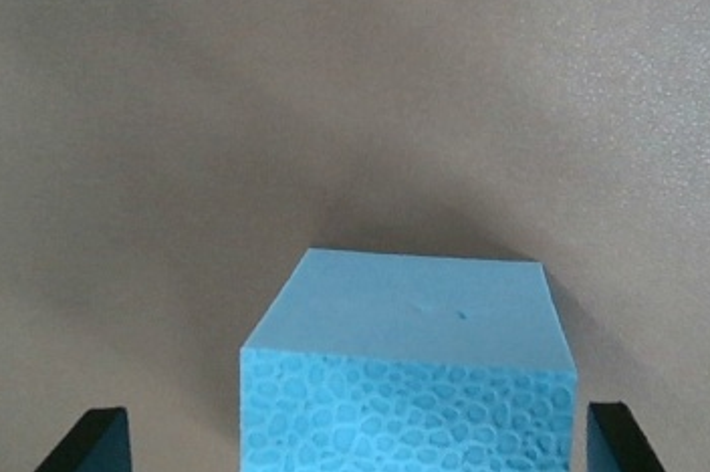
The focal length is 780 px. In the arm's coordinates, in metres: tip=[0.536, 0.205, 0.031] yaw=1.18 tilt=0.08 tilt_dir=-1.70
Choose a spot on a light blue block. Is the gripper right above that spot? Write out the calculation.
Light blue block: at (408, 384)
Spot straight below the gripper: (359, 420)
Gap right in the image ~ 0.012 m
Gap up in the image ~ 0.019 m
Image right, in the arm's axes = (cos(yaw), sin(yaw)) = (cos(1.18), sin(1.18)) = (0.381, 0.925)
Image up, in the arm's axes = (-sin(yaw), cos(yaw)) = (-0.925, 0.381)
Move = gap right * image right + gap up * image up = 0.012 * (0.381, 0.925) + 0.019 * (-0.925, 0.381) = (-0.013, 0.018) m
Goal = tip + move = (0.536, 0.205) + (-0.013, 0.018) = (0.523, 0.223) m
Distance to move = sqrt((-0.013)**2 + 0.018**2) = 0.022 m
Lined up (within 0.02 m)? 0.022 >= 0.02, so no
